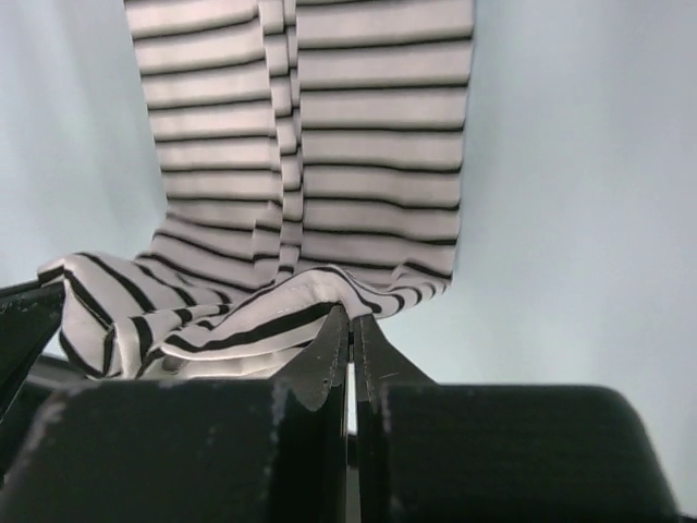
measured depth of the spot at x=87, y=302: 19.6cm
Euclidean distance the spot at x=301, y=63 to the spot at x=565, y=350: 20.1cm
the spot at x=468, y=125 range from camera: 19.9cm
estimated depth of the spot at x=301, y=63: 21.2cm
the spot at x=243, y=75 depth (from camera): 22.9cm
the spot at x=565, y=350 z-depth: 22.4cm
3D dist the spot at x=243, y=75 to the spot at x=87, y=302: 14.0cm
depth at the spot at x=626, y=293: 20.1cm
